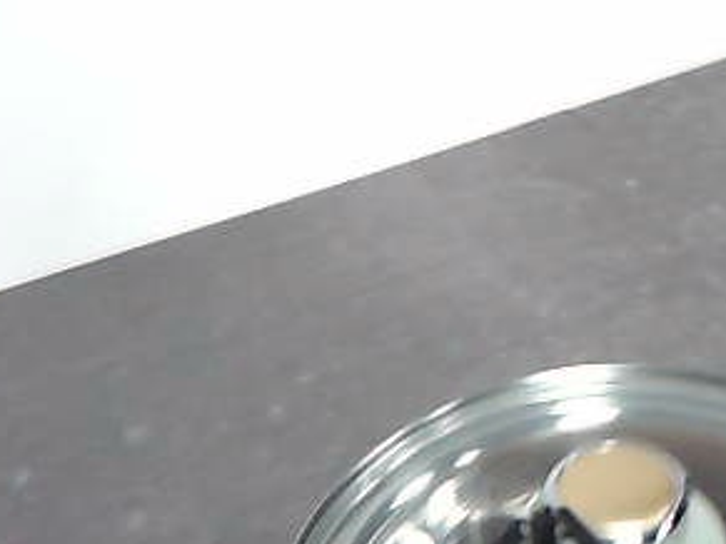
So how far away from us is the point at x=128, y=185 in this picture?
[a] 1.865 m
[b] 2.809 m
[c] 1.238 m
[d] 0.822 m
Answer: d
Distance of the point at x=510, y=73 from the lens?
[a] 3.391 m
[b] 1.735 m
[c] 0.887 m
[d] 0.454 m
Answer: c
depth check: the point at x=667, y=300 vs the point at x=664, y=6, which is farther
[a] the point at x=664, y=6
[b] the point at x=667, y=300
Answer: a
What's the spatial distance between the point at x=632, y=56 and the point at x=353, y=530?
[a] 0.068 m
[b] 0.611 m
[c] 0.294 m
[d] 0.142 m
Answer: b
What's the distance from my viewpoint to the point at x=632, y=56?
[a] 5.651 m
[b] 1.688 m
[c] 3.089 m
[d] 0.923 m
Answer: d
depth from camera for the point at x=116, y=278
[a] 0.404 m
[b] 0.821 m
Answer: b
